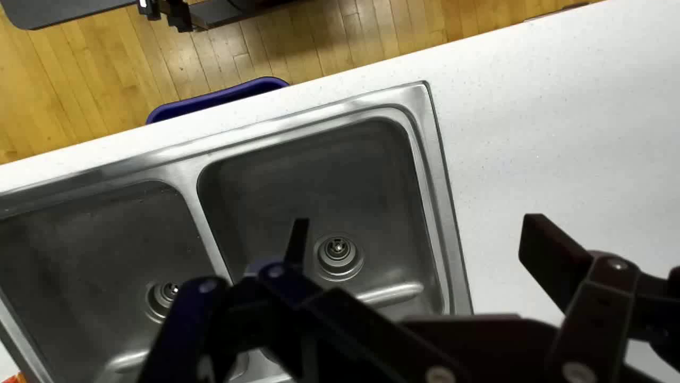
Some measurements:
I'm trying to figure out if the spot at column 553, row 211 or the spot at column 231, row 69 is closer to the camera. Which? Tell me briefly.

The spot at column 553, row 211, I think.

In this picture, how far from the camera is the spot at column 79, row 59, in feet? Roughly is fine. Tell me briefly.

I'd estimate 6 ft.

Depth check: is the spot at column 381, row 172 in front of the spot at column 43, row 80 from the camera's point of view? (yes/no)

Yes.

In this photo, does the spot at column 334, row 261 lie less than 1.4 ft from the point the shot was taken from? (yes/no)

No.

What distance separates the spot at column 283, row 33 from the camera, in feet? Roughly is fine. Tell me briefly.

Around 6 ft.

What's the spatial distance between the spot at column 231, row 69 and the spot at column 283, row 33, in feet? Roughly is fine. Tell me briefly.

About 1 ft, straight-line.

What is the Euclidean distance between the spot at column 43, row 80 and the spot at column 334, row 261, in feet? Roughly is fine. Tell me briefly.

The distance is about 5 ft.

